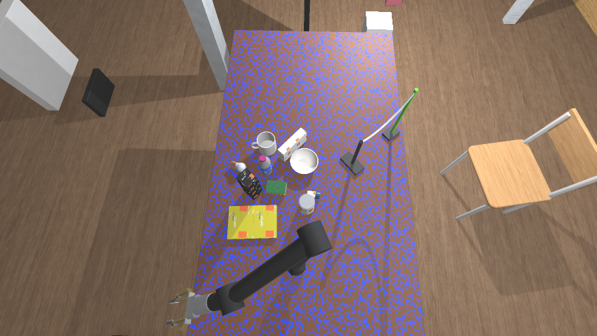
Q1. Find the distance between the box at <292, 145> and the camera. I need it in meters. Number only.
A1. 1.45

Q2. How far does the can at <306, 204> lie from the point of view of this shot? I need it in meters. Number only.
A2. 1.32

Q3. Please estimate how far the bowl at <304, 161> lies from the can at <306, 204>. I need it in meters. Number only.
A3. 0.28

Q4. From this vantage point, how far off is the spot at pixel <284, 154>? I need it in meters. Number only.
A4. 1.43

